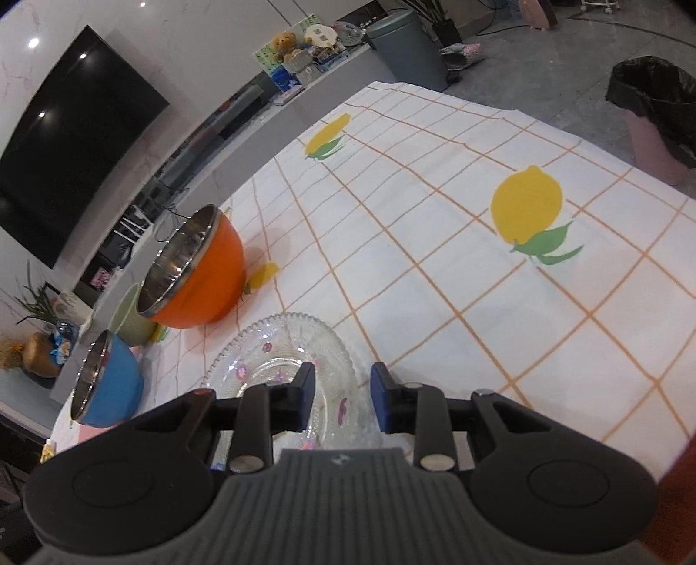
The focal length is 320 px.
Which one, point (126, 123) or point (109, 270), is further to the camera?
point (109, 270)

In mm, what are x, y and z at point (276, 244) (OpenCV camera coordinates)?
(-66, -47, 307)

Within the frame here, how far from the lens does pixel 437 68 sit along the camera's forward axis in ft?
3.573

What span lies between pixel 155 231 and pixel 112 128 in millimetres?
578

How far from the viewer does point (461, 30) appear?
1.373m

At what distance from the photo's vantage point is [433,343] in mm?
159

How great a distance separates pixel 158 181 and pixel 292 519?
71.21 inches

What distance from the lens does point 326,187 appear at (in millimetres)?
315

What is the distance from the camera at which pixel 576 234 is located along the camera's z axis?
13.9 centimetres

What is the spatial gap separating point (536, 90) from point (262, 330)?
1.196m

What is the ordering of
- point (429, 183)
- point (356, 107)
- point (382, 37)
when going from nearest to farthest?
point (429, 183) < point (356, 107) < point (382, 37)

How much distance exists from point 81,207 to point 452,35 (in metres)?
2.072

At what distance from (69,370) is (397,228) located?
7.956ft

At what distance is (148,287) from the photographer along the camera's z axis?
0.959 ft

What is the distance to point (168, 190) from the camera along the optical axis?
147.8 cm

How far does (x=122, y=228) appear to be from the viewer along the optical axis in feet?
4.754

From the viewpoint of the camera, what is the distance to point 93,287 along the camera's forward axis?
5.345 ft

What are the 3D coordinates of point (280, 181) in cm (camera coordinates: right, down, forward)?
(-8.2, -14.3, 39.7)

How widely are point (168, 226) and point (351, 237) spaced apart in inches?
56.17

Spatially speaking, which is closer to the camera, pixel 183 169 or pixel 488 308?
pixel 488 308

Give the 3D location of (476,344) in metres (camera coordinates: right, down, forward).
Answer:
(0.063, 0.024, 0.145)

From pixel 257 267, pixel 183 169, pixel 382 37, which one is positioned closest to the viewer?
pixel 257 267

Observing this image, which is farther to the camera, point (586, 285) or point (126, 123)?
point (126, 123)
